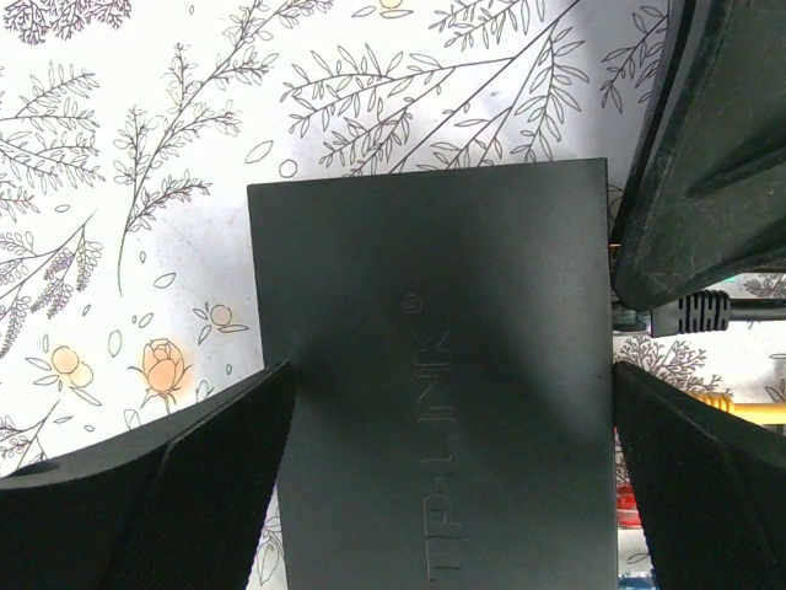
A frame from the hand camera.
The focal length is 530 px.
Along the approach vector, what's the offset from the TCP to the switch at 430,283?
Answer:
1.4cm
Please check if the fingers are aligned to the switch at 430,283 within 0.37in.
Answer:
no
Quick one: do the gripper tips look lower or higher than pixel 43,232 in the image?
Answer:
lower
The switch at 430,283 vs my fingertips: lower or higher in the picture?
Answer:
higher
